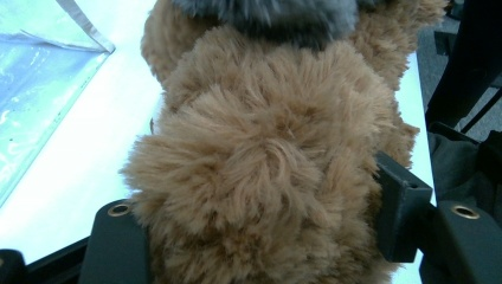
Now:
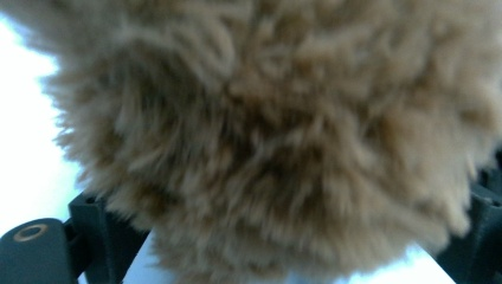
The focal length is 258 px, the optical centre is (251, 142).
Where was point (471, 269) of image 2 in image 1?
on the gripper
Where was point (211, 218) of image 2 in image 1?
out of view
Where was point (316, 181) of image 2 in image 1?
out of view
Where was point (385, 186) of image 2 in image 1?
out of view
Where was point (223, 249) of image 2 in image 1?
out of view
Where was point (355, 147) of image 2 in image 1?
out of view
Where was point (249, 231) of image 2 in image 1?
out of view
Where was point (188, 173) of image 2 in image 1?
out of view
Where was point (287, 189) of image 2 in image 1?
out of view
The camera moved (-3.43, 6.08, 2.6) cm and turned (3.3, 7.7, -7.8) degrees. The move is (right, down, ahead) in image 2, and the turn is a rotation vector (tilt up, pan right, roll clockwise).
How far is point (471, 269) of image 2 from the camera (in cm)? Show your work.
Same point in image 1: it moves with the camera, so can't triangulate
Estimated depth ≈ 7.4 cm
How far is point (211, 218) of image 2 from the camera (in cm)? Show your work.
Same point in image 1: out of view, so can't triangulate
Estimated depth ≈ 6.1 cm
